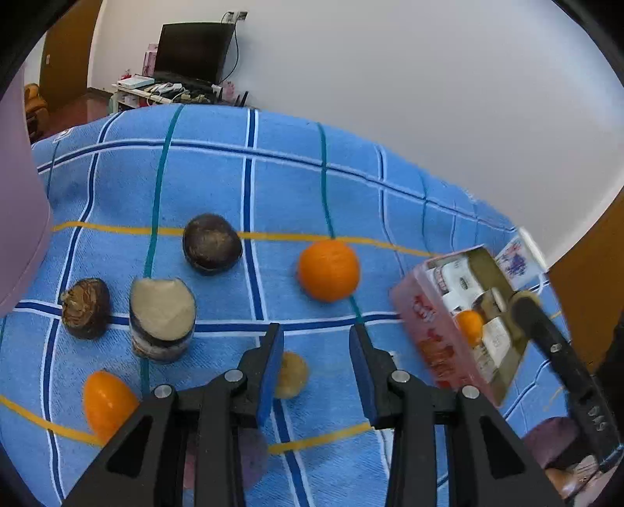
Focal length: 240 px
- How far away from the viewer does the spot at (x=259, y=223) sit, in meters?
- 0.205 m
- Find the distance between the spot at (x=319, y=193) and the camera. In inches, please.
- 9.3 in
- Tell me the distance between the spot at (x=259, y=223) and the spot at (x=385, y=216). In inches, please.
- 6.2 in
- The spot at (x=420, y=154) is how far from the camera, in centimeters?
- 103.9 cm
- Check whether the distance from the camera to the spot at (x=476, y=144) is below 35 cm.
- No
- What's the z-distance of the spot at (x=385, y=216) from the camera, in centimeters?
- 28.0 cm
